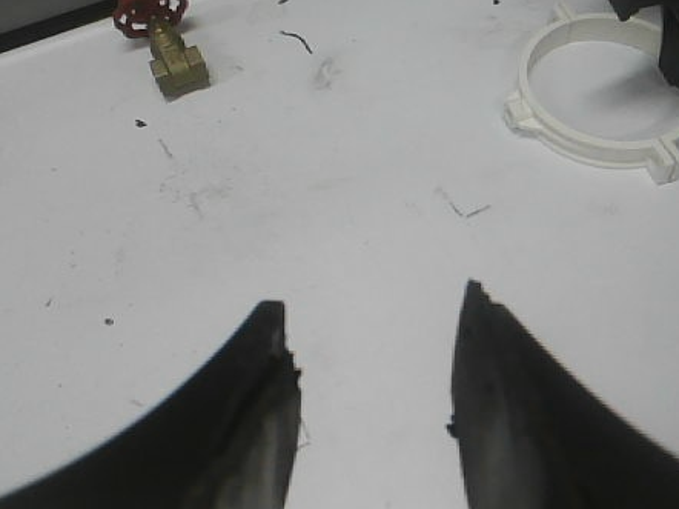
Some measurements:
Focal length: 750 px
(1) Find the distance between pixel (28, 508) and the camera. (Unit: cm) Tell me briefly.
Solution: Pixel (28, 508) has a depth from the camera of 6.8 cm.
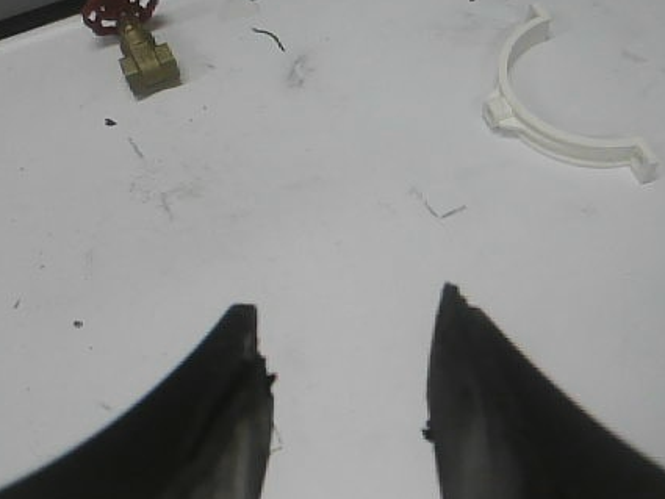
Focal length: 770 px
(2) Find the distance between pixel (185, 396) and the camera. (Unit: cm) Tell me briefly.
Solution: Pixel (185, 396) has a depth from the camera of 9.3 cm.
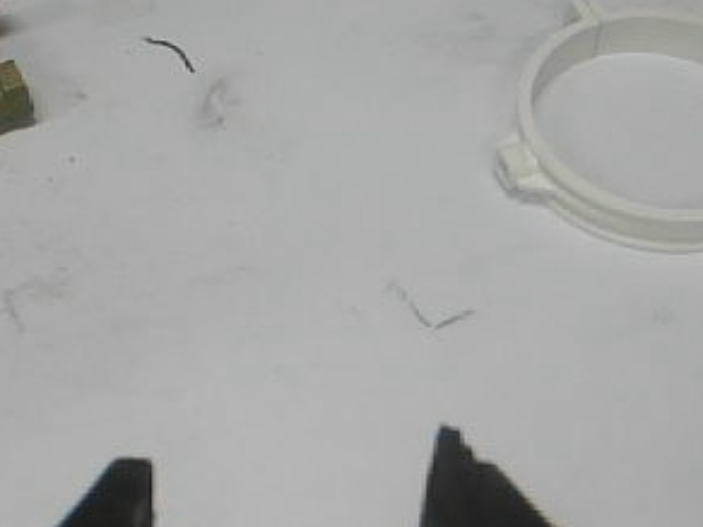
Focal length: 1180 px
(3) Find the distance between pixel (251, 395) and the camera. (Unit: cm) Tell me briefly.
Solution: Pixel (251, 395) has a depth from the camera of 43.2 cm.
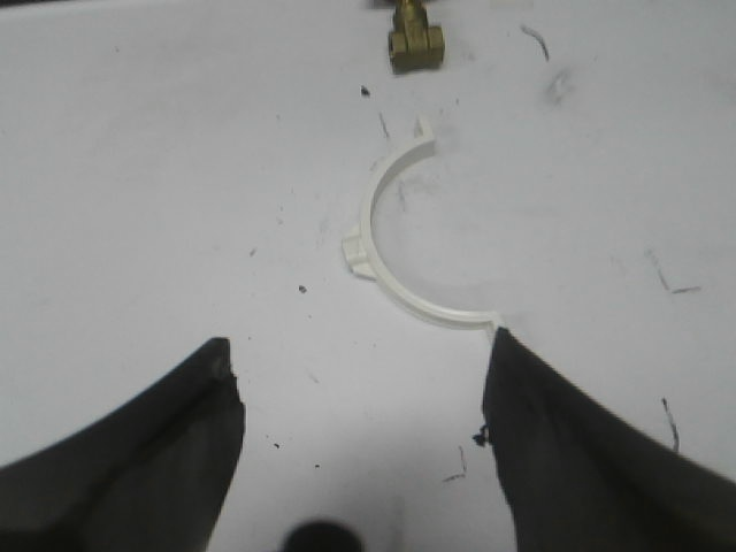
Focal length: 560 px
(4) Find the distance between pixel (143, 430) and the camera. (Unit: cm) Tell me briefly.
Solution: Pixel (143, 430) has a depth from the camera of 8.0 cm.
